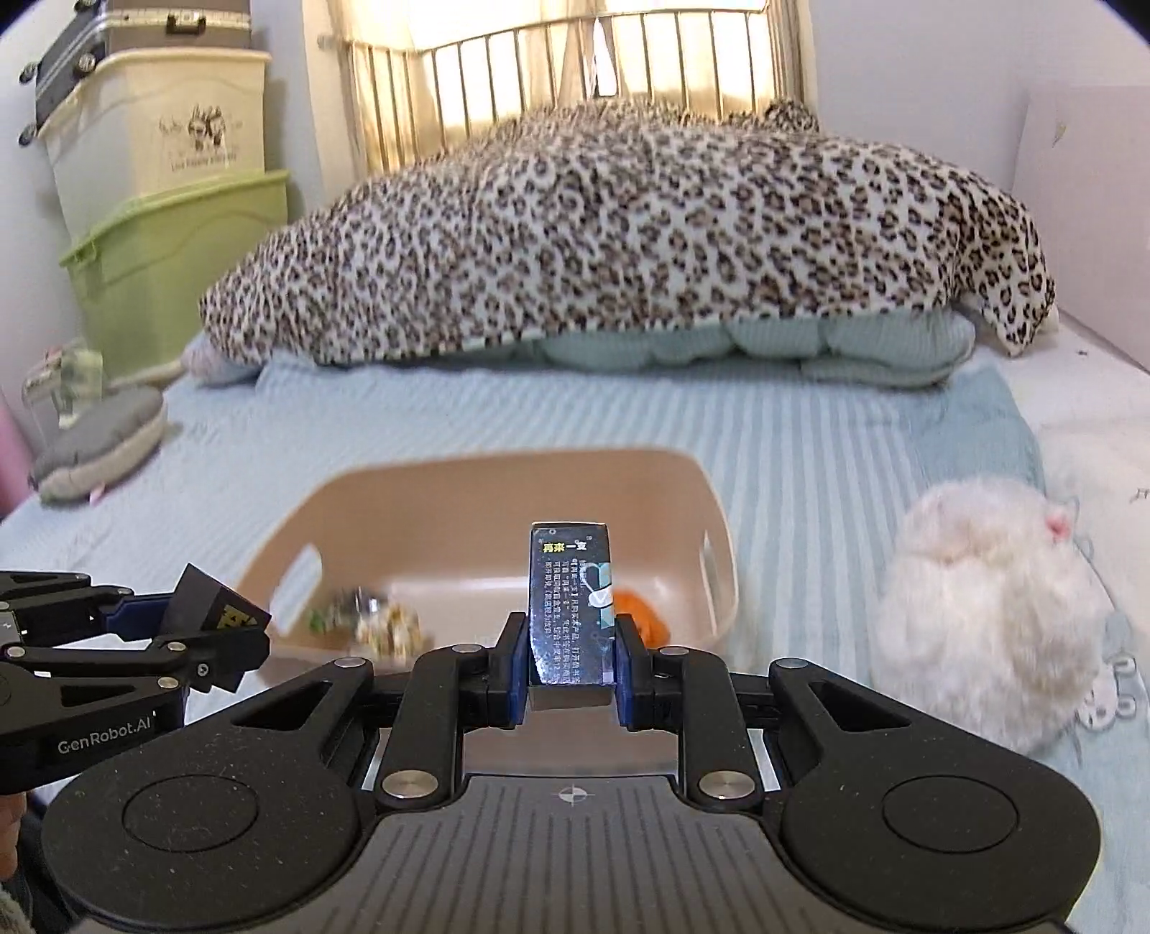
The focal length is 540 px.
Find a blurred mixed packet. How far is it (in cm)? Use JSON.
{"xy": [374, 618], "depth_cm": 38.0}
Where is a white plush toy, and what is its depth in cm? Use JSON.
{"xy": [992, 618], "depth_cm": 24.0}
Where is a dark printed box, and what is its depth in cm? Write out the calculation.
Position in the image: (570, 608)
Endpoints: (528, 604), (611, 604)
Size in pixels = 611 - 528 = 83 px
Real size ≈ 2.0 cm
Distance = focal length · real size / size in pixels = 540 · 2.0 / 83 = 13.0 cm
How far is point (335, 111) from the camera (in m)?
1.305
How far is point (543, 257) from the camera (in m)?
0.719
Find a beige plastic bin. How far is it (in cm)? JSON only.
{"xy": [504, 475], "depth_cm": 40.9}
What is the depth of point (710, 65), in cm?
139.2
